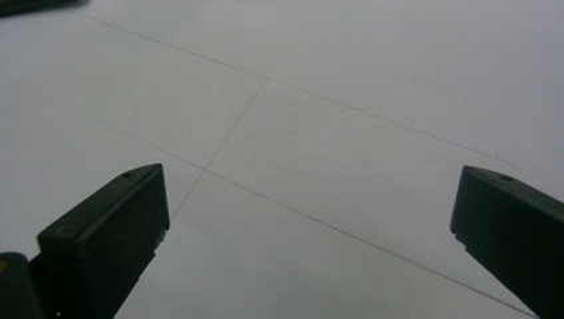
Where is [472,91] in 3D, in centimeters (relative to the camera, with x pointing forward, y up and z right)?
(22.8, 5.4, 15.2)

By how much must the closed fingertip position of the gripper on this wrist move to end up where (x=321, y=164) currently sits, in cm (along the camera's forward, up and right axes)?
(8.6, 0.3, 1.8)

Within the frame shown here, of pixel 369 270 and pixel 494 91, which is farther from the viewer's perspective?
pixel 494 91

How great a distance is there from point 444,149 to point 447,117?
2.9 cm

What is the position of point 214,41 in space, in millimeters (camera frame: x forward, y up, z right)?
(259, 105, -60)

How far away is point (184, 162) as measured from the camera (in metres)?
0.200

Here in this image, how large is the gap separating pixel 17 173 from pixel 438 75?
322 millimetres

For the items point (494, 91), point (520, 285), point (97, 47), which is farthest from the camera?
point (97, 47)

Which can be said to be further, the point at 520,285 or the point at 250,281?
the point at 250,281

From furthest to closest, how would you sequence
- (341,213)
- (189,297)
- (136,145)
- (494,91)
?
(494,91), (136,145), (341,213), (189,297)

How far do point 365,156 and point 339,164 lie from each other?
0.019 meters

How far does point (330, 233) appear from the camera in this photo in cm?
17.6

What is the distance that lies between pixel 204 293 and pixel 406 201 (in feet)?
0.442

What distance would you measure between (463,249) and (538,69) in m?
0.178

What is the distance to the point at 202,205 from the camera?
185mm

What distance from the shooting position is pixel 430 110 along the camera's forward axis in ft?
0.720

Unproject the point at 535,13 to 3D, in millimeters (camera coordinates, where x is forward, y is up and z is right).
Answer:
(271, 137, 239)

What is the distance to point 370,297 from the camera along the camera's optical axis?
0.159 meters

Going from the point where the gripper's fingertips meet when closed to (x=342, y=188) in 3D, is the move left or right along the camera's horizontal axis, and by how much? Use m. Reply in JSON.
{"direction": "right", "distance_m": 0.031}

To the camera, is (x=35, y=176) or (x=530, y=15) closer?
(x=35, y=176)

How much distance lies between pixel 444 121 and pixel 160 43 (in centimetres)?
24.8

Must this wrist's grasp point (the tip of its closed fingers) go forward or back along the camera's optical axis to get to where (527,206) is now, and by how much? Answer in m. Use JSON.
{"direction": "back", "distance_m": 0.047}

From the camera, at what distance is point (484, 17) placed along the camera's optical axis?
0.269 meters

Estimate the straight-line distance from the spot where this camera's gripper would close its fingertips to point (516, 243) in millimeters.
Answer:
66

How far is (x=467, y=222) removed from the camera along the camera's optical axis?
0.272ft

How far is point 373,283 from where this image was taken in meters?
0.163

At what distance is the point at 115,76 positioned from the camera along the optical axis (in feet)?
0.789
